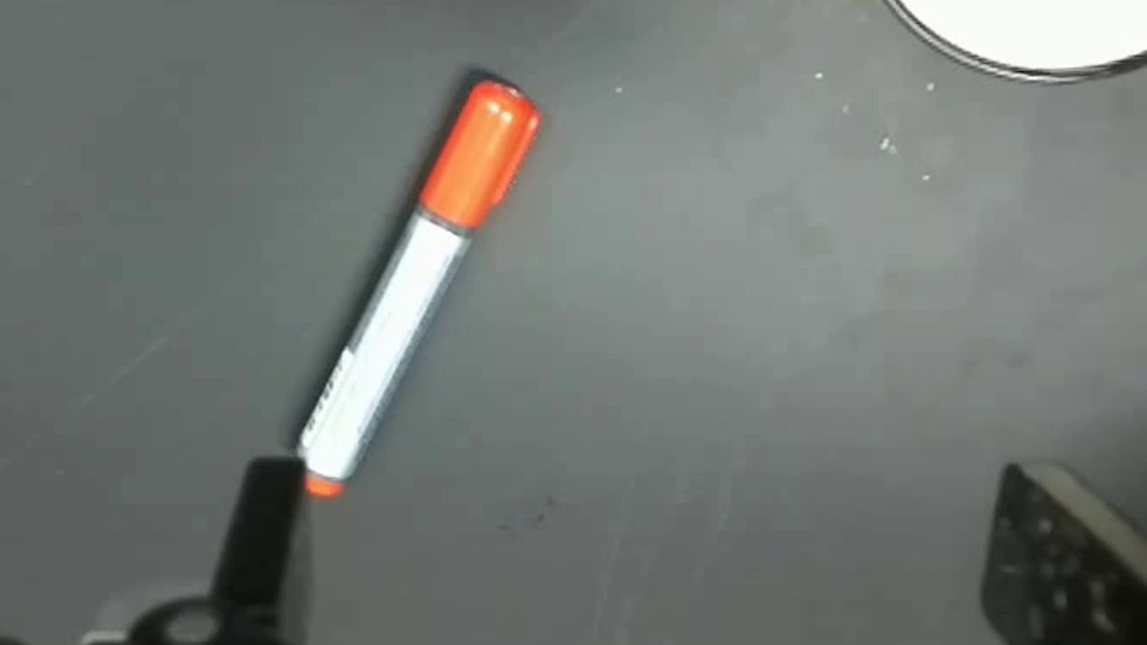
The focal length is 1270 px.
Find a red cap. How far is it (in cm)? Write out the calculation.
Pixel: (493, 132)
Edges: (447, 220), (516, 88)
Size in pixels = sqrt((516 - 447)^2 + (220 - 88)^2) = 149 px
Physical size: about 3.9 cm
Depth = focal length * physical size / size in pixels = 1270 * 3.9 / 149 = 33.2 cm
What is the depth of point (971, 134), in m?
0.348
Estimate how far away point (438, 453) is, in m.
0.391
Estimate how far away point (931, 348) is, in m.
0.374
